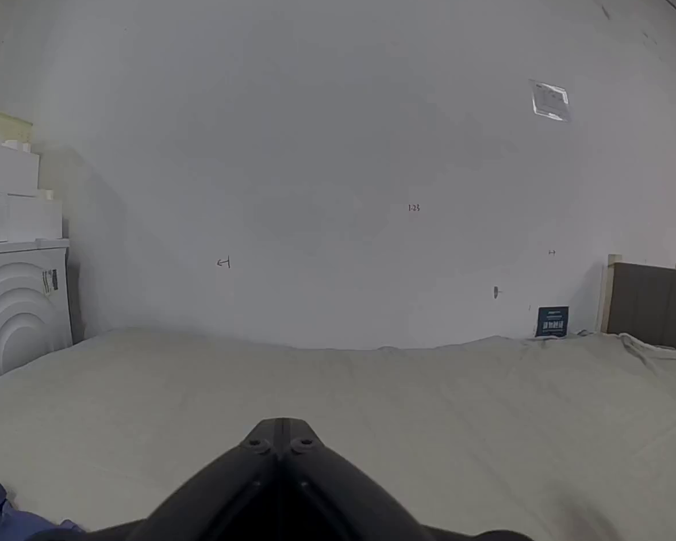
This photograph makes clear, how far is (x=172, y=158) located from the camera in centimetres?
101.2

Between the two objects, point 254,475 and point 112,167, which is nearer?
point 254,475

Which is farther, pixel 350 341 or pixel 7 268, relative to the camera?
pixel 350 341

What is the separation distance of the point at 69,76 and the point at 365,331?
5.432 feet

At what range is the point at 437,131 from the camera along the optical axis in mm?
1082

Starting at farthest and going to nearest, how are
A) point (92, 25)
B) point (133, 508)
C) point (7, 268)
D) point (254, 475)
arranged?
point (92, 25)
point (7, 268)
point (133, 508)
point (254, 475)

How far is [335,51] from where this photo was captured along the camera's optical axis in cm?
102.5

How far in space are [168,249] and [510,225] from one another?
1.259 meters

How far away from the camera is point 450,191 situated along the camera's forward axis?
3.623ft

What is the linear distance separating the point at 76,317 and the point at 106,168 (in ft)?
2.052

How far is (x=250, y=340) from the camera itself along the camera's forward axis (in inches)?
42.74

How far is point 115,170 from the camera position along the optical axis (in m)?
0.996

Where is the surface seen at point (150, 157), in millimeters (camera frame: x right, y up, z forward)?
(-662, 420, 1004)

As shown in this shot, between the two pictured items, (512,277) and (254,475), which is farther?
(512,277)

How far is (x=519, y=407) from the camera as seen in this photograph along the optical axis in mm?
606

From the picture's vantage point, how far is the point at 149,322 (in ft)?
3.455

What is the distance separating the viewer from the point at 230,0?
0.967m

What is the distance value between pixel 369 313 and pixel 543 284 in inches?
28.83

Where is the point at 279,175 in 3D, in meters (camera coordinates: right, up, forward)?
(-0.190, 0.319, 1.051)

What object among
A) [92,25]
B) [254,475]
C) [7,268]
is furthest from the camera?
[92,25]

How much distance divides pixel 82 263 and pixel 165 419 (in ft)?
3.019

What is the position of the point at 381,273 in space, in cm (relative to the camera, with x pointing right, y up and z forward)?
(14.8, -0.9, 110.4)

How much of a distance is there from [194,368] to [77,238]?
2.645 ft
